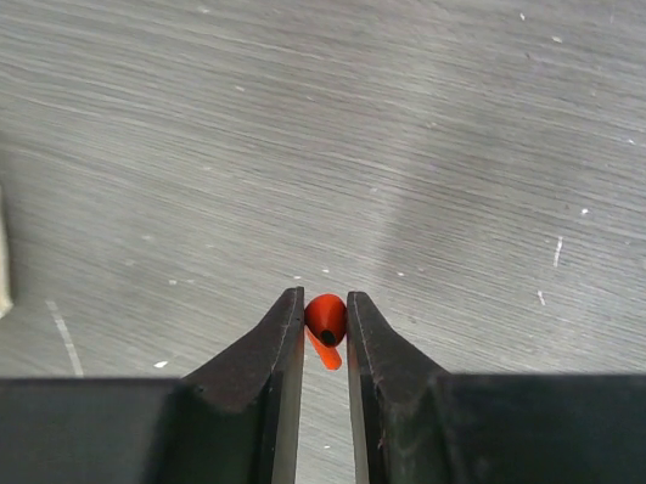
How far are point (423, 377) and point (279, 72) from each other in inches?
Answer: 10 inches.
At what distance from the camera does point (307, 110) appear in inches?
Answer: 11 inches.
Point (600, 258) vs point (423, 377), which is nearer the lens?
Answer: Point (423, 377).
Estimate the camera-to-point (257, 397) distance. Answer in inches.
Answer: 3 inches.
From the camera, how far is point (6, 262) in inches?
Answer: 14 inches.
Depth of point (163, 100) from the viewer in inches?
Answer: 12 inches.
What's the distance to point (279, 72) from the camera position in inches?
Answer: 11 inches.
